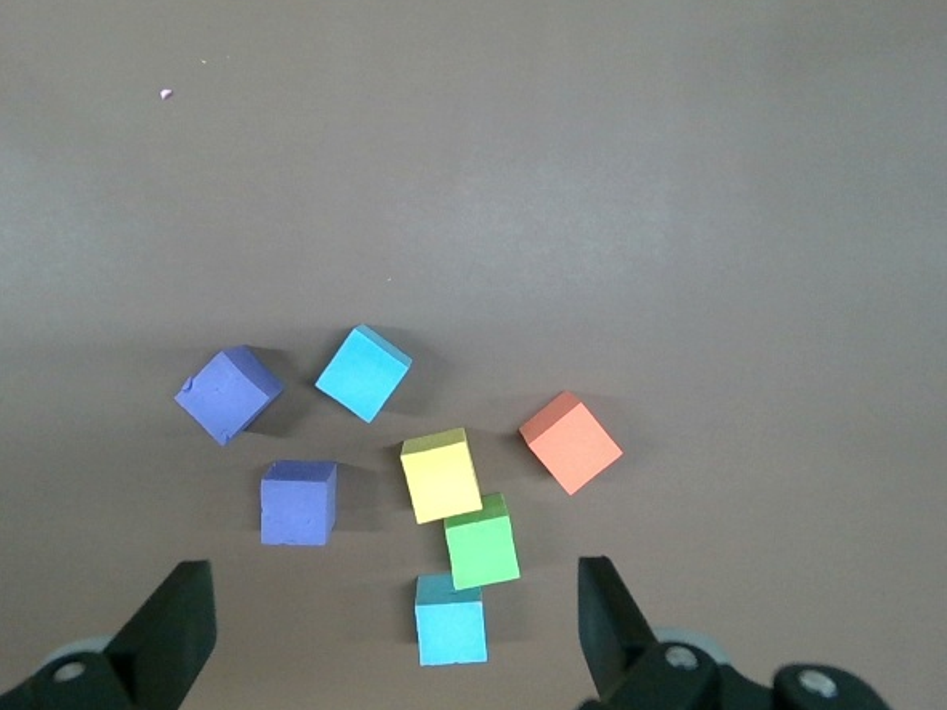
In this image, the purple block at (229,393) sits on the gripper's left.
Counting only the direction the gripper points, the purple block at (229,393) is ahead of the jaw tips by 0.36m.
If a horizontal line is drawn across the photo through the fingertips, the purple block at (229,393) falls above it.
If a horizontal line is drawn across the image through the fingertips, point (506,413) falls above it.
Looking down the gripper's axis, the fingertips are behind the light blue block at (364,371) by 0.37m.
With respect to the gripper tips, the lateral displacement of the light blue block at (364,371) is 0.05m left.
